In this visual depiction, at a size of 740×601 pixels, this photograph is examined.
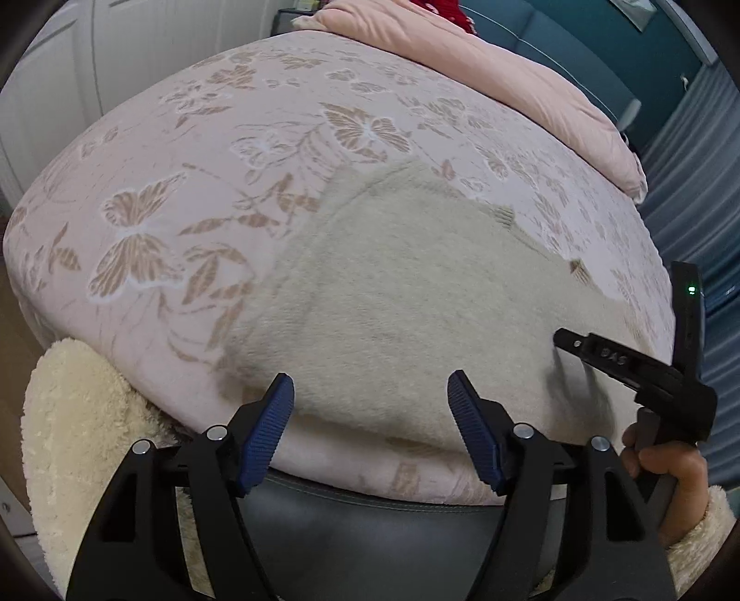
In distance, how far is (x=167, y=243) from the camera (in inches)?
7.06

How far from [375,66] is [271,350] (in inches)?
27.91

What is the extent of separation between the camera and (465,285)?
0.699 feet

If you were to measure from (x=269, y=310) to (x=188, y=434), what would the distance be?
0.389ft

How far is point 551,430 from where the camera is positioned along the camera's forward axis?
178mm

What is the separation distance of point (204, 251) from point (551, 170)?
2.421 feet

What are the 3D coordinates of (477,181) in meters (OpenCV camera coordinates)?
(0.157, -0.171, 0.366)

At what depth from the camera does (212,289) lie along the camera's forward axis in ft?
0.586

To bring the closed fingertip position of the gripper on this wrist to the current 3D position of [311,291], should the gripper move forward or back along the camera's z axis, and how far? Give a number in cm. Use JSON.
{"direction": "forward", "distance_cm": 3.0}

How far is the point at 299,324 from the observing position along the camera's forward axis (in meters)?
0.148

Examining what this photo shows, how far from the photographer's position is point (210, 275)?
0.182 m

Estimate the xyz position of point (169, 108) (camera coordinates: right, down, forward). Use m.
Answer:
(-0.276, -0.266, 0.253)

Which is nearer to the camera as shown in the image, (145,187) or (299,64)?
(145,187)

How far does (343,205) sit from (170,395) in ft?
0.620

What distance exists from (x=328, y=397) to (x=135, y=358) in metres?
0.139

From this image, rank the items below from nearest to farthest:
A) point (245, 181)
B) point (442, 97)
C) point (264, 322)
point (264, 322), point (245, 181), point (442, 97)

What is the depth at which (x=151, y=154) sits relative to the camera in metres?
0.211

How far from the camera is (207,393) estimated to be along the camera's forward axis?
15.5 cm

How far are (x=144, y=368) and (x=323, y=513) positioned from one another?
0.160m

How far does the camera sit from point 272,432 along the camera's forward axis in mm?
87

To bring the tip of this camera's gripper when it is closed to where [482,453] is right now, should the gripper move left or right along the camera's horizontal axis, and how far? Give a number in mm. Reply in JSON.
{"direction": "right", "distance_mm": 35}

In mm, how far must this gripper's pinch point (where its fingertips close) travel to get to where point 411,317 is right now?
61

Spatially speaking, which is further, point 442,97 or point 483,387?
point 442,97

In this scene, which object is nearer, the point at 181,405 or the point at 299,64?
the point at 181,405

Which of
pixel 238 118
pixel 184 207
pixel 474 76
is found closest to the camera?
pixel 184 207

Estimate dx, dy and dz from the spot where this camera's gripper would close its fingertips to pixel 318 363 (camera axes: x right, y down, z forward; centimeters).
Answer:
(-2.6, -0.2, 1.5)

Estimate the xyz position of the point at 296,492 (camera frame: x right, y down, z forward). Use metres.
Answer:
(-0.052, 0.136, 0.164)
